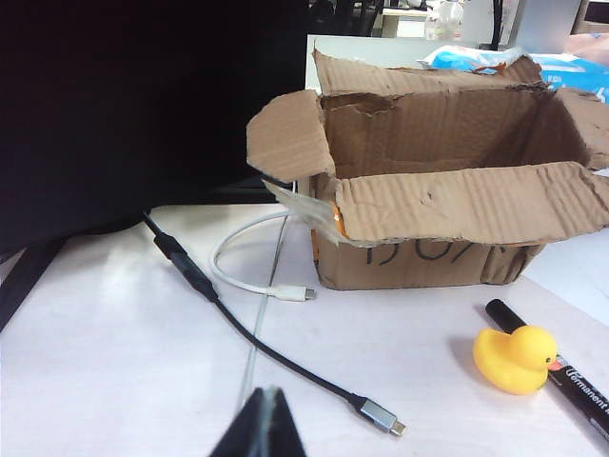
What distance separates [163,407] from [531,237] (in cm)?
24.2

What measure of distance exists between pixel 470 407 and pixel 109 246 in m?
0.334

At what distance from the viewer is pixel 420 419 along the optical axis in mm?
265

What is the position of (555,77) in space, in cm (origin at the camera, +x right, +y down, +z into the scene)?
(24.5, -15.4, 43.9)

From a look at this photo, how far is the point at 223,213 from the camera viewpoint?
476 mm

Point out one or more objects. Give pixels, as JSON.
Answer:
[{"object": "white cable", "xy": [284, 292]}, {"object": "black USB-C cable", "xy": [277, 357]}]

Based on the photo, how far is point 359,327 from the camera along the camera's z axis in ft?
1.087

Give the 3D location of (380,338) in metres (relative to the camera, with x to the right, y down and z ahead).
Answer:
(0.051, 0.082, 0.324)

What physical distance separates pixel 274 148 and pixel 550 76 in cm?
31.8

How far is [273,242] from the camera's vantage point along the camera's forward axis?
0.431 metres

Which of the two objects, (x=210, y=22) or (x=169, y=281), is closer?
(x=210, y=22)

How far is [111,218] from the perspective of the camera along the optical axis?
1.207 ft

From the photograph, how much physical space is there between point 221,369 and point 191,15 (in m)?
0.262

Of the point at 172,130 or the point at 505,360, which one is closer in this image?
the point at 505,360

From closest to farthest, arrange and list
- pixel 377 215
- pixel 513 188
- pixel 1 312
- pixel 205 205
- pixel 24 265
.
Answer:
pixel 377 215 → pixel 513 188 → pixel 1 312 → pixel 24 265 → pixel 205 205

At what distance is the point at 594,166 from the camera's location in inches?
11.60

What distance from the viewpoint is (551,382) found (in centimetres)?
29.8

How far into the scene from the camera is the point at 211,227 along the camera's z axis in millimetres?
450
